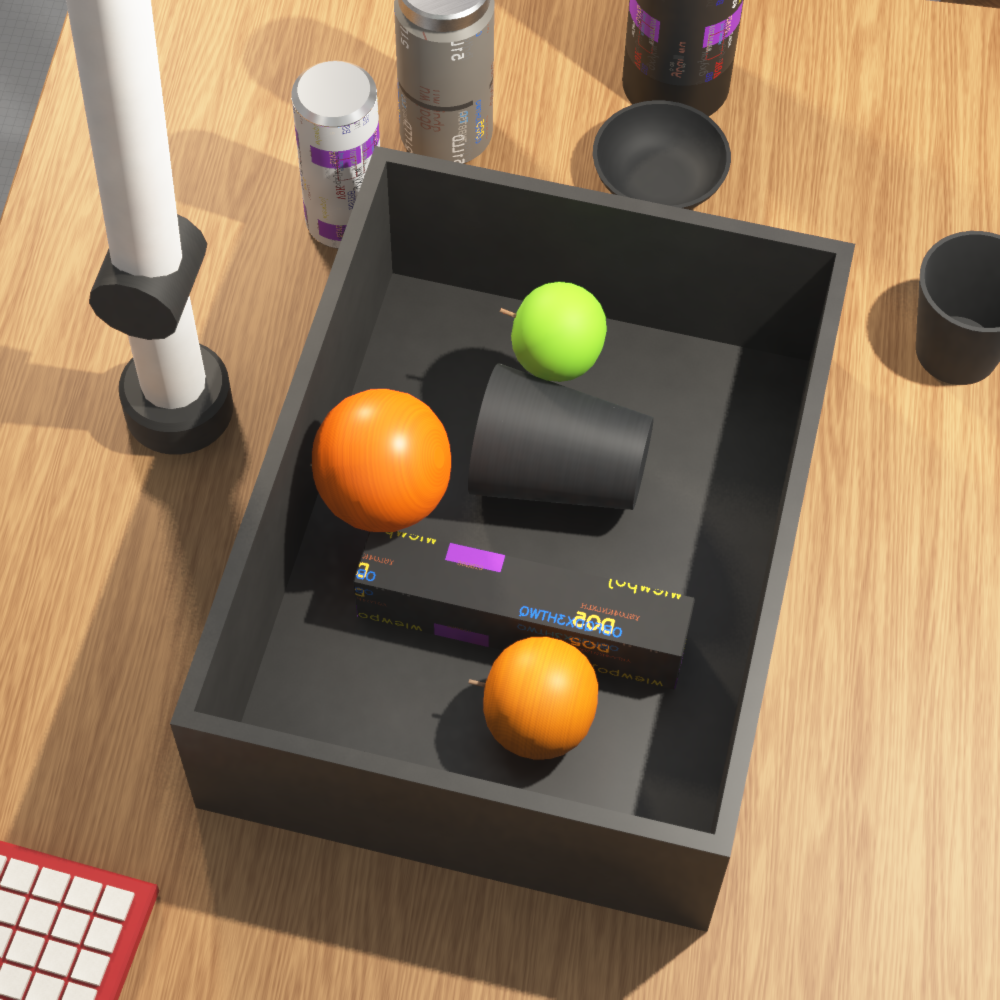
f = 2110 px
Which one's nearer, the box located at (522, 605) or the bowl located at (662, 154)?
the box
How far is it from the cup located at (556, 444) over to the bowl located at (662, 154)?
0.30 metres
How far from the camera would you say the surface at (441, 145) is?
1.42 metres
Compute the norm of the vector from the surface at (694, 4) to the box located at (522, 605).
0.42 metres
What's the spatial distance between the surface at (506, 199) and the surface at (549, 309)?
0.09 metres
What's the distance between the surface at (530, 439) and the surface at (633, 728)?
0.18 metres
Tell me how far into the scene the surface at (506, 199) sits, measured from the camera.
1.30 metres
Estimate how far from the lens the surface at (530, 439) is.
1.25 metres
